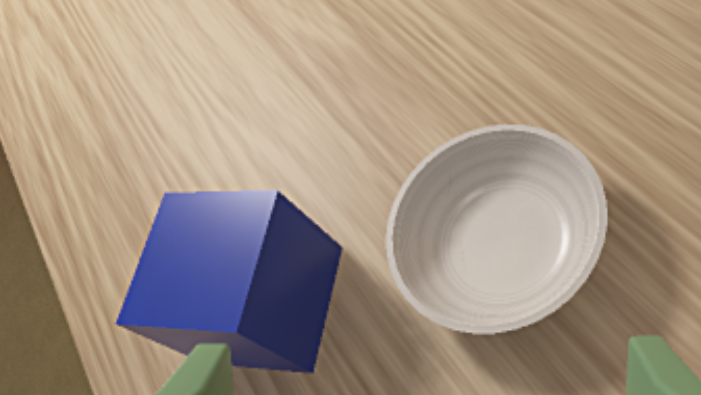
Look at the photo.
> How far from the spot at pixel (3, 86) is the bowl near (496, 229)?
The distance is about 15.7 inches.
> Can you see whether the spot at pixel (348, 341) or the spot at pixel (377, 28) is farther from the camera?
It would be the spot at pixel (377, 28).
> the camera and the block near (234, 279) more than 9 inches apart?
Yep
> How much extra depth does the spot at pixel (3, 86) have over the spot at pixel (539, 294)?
10.2 inches.
